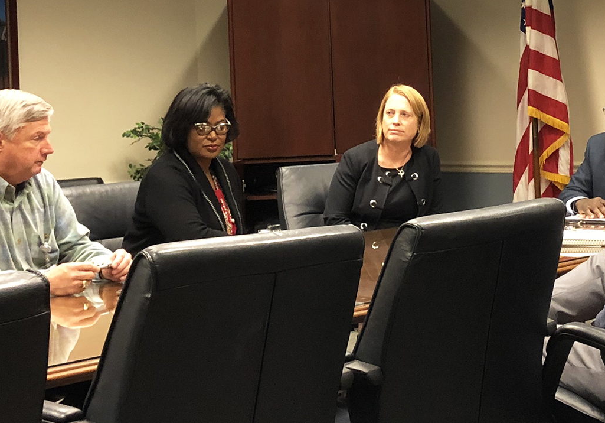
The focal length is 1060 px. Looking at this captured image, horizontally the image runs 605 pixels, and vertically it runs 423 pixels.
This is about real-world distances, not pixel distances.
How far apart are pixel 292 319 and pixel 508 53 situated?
4913 millimetres

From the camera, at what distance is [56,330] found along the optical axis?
237cm

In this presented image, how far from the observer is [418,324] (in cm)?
217

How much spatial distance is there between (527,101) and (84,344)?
420cm

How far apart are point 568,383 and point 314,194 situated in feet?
6.77

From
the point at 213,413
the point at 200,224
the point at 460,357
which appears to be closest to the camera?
the point at 213,413

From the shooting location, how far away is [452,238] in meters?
2.13

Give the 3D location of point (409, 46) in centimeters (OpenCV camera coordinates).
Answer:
(65, -100, 641)

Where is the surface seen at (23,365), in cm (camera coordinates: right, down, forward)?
(-41, 23, 163)

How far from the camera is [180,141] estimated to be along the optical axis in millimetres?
3752

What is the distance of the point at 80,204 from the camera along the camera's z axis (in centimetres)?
387

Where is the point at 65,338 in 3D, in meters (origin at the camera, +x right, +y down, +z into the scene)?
(-0.49, 0.27, 2.28)

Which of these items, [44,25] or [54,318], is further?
[44,25]

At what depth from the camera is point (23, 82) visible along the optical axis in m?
6.21

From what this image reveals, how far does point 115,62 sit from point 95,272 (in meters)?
3.88

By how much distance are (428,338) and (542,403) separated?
499mm

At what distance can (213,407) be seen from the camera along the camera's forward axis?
1.88m

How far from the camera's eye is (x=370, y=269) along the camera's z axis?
312cm

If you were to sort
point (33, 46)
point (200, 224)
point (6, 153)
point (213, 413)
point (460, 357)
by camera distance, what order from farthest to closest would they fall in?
point (33, 46) > point (200, 224) > point (6, 153) > point (460, 357) > point (213, 413)

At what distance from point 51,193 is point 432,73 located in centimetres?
400

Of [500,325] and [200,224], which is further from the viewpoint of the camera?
[200,224]

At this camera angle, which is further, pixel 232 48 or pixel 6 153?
pixel 232 48

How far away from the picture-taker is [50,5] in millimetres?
6284
